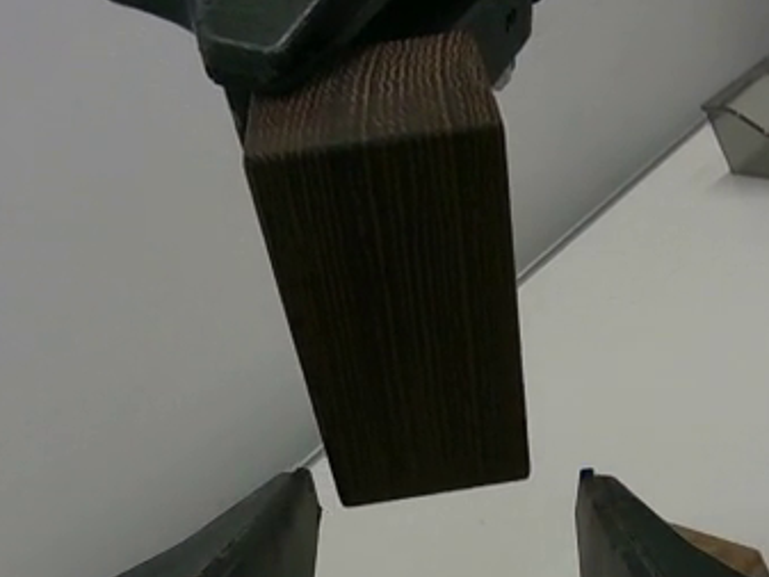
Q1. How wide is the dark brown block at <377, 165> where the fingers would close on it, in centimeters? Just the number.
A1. 3

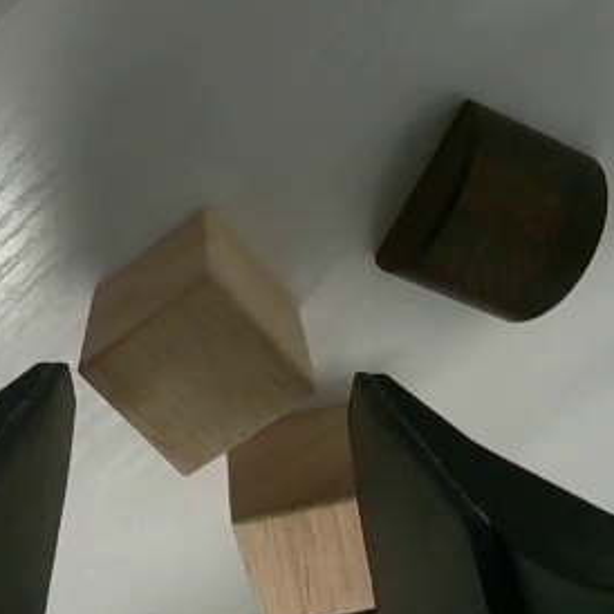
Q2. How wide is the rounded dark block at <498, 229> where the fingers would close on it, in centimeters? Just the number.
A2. 3

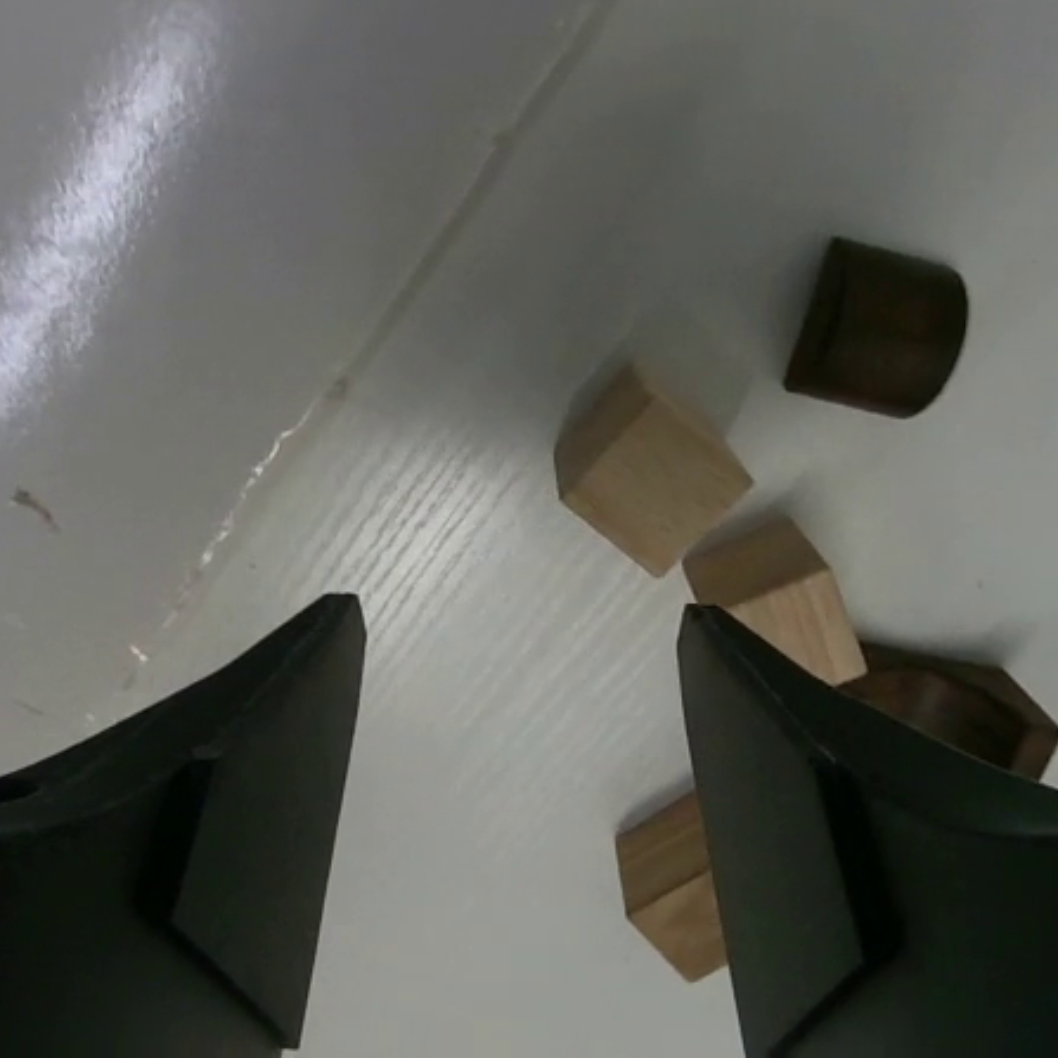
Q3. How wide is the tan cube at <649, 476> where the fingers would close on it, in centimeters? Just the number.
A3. 4

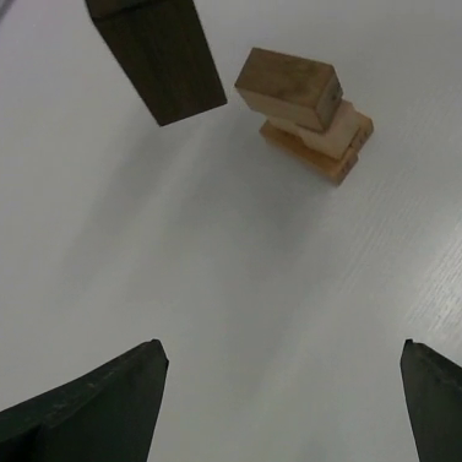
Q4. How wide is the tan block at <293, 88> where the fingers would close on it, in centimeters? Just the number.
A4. 4

